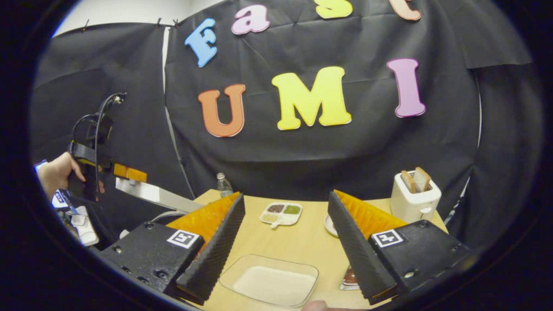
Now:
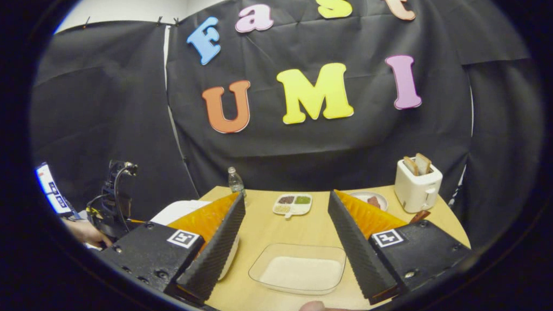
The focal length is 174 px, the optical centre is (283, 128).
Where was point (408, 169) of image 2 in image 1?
[404, 185]
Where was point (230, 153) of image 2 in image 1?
[224, 157]
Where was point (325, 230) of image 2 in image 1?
[309, 243]
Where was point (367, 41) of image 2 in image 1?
[368, 43]
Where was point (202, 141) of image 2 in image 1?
[198, 144]
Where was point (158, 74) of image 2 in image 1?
[157, 76]
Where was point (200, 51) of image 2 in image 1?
[198, 53]
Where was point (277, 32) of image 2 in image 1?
[273, 33]
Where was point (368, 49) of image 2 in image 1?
[368, 52]
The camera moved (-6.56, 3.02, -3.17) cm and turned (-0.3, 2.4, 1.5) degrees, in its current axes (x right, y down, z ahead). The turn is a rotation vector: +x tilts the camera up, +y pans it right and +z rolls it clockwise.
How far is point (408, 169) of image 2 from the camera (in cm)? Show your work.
In image 1: (404, 185)
Lens distortion: too large to triangulate
Estimated depth ≈ 49.5 cm
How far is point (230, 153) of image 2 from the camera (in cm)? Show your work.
In image 1: (224, 157)
Lens distortion: too large to triangulate
Estimated depth ≈ 95.6 cm
